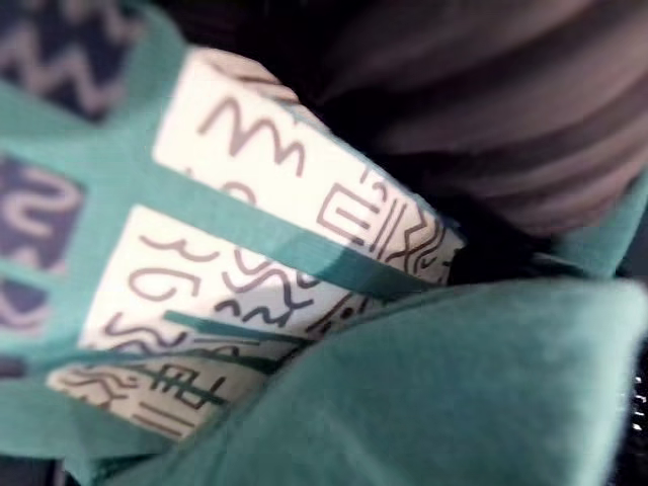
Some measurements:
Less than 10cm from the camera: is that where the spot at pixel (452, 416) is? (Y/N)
Y

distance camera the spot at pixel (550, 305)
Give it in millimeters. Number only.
61

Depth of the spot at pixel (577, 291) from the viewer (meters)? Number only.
0.054

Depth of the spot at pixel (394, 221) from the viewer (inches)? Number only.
2.8

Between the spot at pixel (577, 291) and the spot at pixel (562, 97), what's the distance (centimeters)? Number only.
3.3

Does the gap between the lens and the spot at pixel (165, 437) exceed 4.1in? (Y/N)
N

